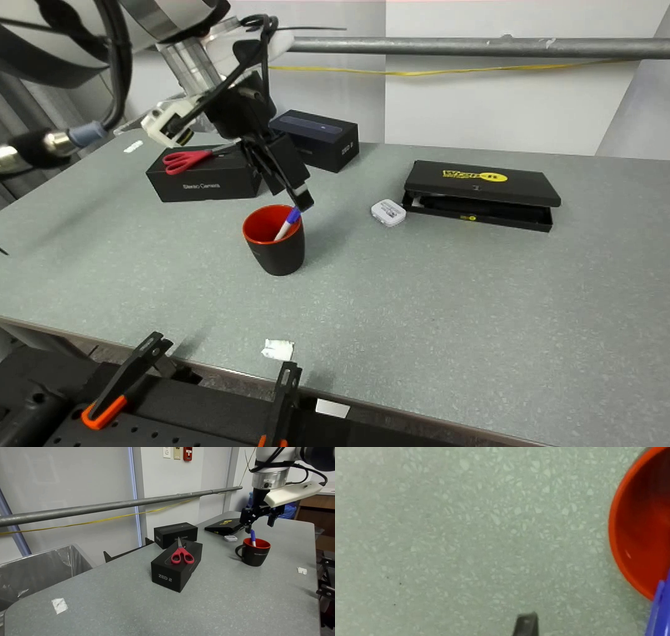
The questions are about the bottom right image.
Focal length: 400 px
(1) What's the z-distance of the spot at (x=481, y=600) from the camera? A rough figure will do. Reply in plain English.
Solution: Close to 34 cm.
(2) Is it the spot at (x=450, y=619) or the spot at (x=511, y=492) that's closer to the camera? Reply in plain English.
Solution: The spot at (x=511, y=492), I think.
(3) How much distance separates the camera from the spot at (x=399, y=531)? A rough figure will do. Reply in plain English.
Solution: Depth: 34 cm.
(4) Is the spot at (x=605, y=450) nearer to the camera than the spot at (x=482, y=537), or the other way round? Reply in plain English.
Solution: The spot at (x=605, y=450) is in front.
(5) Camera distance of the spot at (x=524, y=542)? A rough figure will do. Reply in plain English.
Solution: It's about 30 cm away.
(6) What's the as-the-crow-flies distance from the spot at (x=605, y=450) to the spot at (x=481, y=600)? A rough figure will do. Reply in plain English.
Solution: My estimate is 16 cm.
